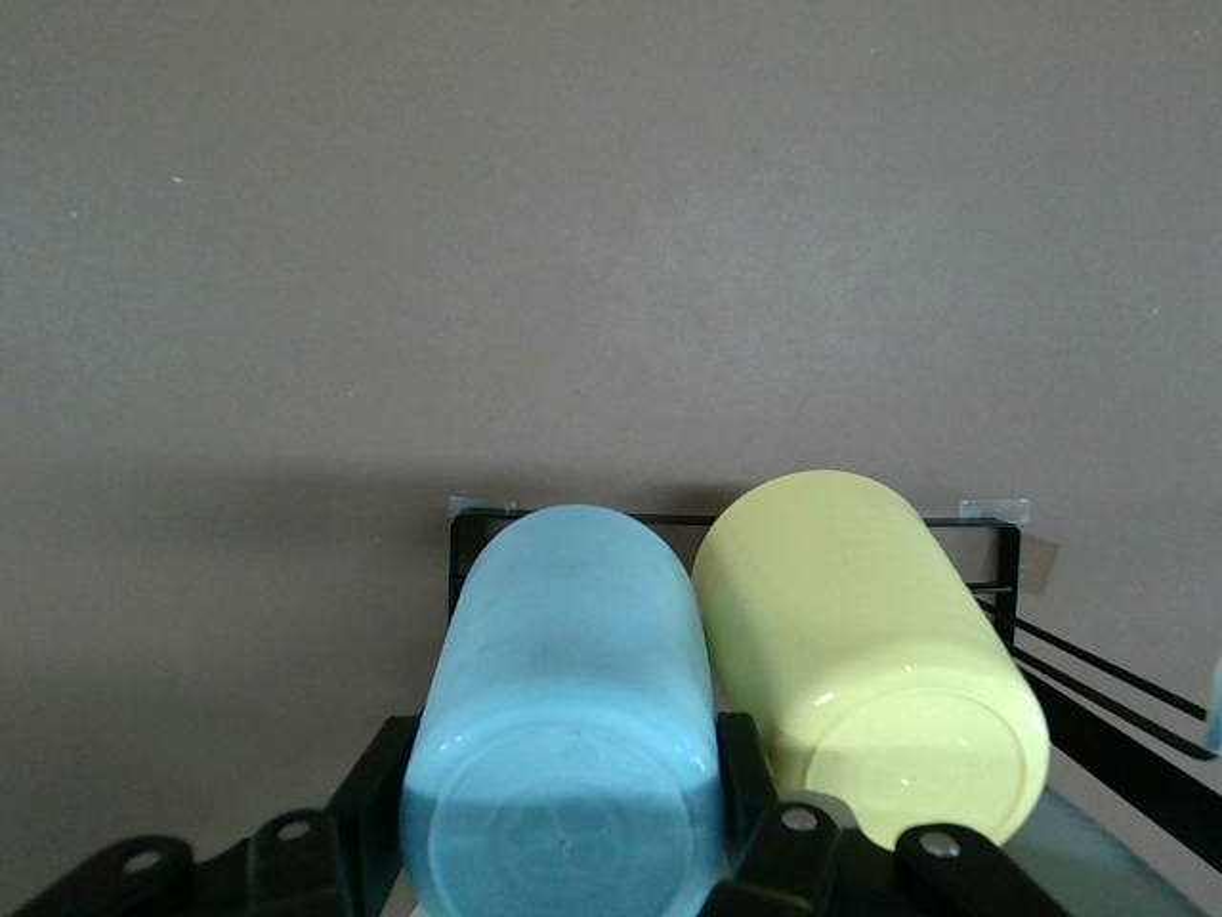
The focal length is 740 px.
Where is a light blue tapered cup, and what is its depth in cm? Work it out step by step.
Pixel: (562, 784)
Opposite edges: (424, 711), (713, 711)
Span in the image = 713 − 424 = 289 px
True span ≈ 5.5 cm
Depth = focal length × true span / span in the image = 740 × 5.5 / 289 = 14.1 cm
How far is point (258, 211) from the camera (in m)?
0.280
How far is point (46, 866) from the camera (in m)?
0.303
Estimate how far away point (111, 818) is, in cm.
30.2
